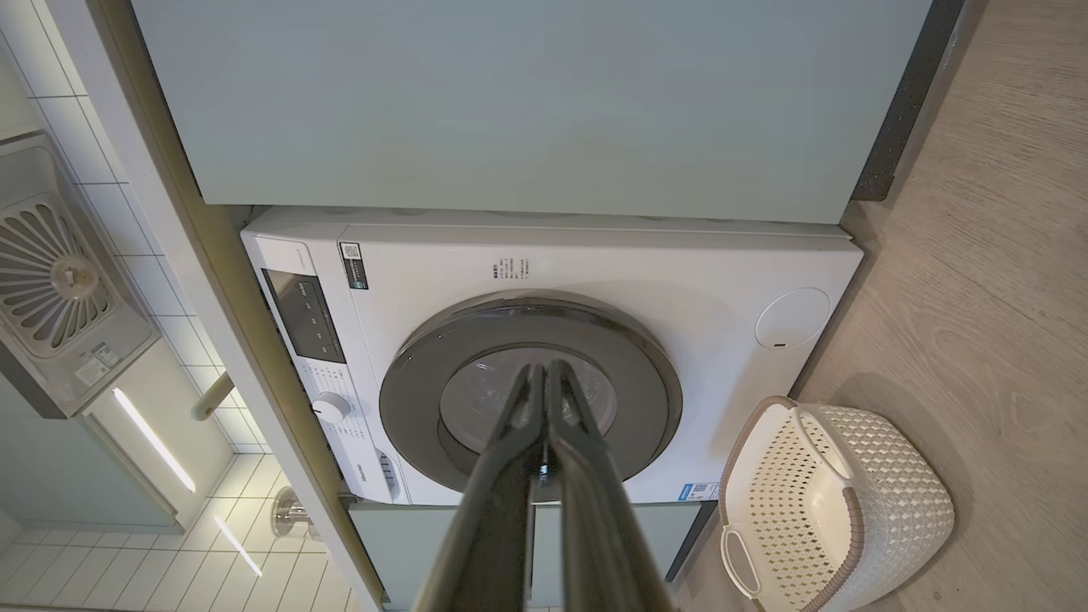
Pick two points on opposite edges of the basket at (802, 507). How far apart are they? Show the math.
True size ≈ 31.1 cm
Opposite edges: (720, 494), (949, 532)
Size in the image = sqrt((949 - 720)^2 + (532 - 494)^2) = 232 px
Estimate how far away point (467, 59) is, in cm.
41.6
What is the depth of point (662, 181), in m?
0.493
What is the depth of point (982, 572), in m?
0.415
